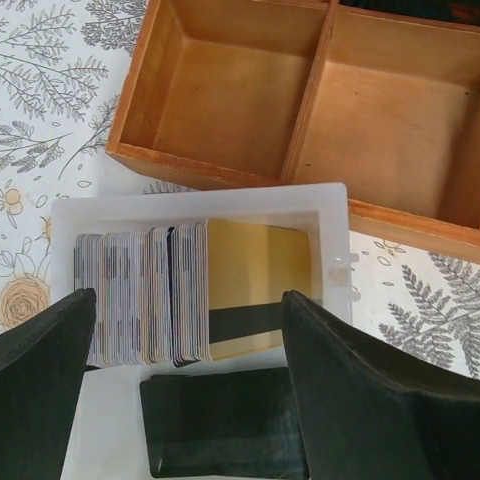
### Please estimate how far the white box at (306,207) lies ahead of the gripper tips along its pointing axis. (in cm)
Roughly 3.2 cm.

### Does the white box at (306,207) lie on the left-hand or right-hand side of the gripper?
Right.

